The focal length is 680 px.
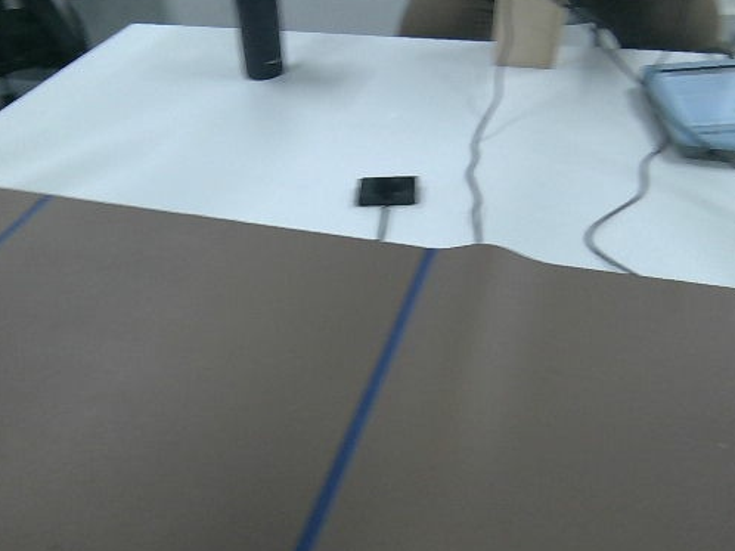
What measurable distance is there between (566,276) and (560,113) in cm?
36.3

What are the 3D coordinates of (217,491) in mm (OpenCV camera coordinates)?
(-93, 133, 420)

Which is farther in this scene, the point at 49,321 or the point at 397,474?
the point at 49,321

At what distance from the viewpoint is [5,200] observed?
695 millimetres

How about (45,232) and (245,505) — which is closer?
(245,505)

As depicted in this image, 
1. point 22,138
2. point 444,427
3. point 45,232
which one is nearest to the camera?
point 444,427

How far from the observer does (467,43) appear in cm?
99.4

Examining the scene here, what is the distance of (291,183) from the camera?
2.481 feet

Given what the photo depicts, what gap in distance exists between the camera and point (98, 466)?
0.438 m

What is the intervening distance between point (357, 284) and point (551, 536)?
0.857ft

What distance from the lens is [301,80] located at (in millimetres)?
943

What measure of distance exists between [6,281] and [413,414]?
1.223 feet

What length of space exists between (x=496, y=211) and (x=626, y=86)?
321mm

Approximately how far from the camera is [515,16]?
90.1 centimetres

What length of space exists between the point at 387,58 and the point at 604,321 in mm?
596

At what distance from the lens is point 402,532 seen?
396 mm

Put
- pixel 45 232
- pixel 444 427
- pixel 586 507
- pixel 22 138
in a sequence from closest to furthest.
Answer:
1. pixel 586 507
2. pixel 444 427
3. pixel 45 232
4. pixel 22 138

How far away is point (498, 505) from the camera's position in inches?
15.97

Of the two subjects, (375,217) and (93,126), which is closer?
(375,217)

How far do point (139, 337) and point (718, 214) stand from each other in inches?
21.92

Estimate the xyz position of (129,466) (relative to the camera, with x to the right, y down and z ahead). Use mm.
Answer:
(-153, 123, 437)

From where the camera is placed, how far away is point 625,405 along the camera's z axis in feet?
1.477

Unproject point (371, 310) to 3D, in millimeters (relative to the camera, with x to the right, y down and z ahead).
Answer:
(3, 28, 544)
